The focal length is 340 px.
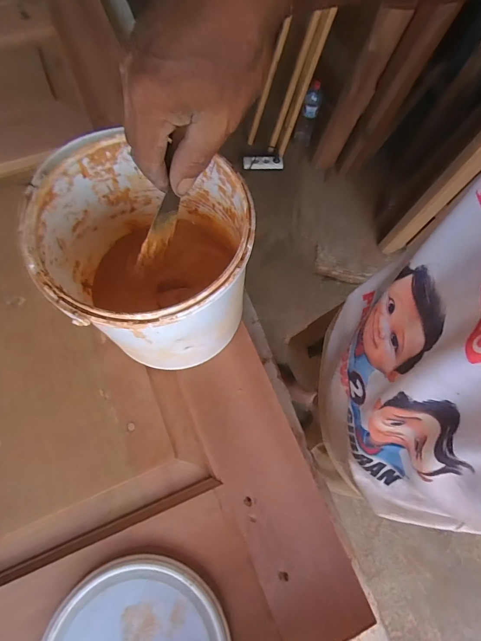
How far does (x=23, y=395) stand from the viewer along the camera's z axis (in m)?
0.406

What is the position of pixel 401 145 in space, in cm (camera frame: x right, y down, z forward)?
(74.7, -81.5, 157.9)

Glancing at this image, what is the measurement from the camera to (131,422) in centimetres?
40.5

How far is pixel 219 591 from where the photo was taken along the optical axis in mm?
345

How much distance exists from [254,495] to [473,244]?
325mm

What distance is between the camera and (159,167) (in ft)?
0.798

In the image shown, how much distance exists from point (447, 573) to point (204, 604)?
119.5 centimetres

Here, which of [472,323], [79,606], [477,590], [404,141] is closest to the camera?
[472,323]

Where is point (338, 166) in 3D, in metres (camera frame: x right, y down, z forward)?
(0.482, -0.758, 1.666)

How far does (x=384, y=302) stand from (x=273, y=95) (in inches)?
57.82

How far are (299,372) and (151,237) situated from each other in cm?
71.9

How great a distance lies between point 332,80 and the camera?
4.869 feet

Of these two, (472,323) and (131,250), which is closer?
(472,323)

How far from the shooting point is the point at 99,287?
1.309 feet

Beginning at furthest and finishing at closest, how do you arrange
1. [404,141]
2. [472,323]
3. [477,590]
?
[404,141]
[477,590]
[472,323]

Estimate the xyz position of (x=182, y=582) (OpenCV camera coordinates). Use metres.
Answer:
(-0.058, 0.262, 0.340)

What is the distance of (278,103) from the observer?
1499 millimetres

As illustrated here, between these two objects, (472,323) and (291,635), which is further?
(291,635)

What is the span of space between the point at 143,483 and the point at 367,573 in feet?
3.578

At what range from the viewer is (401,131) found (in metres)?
1.522

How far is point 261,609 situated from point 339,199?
1.798 meters

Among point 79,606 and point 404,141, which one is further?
point 404,141

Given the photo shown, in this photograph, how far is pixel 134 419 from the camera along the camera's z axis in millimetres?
406
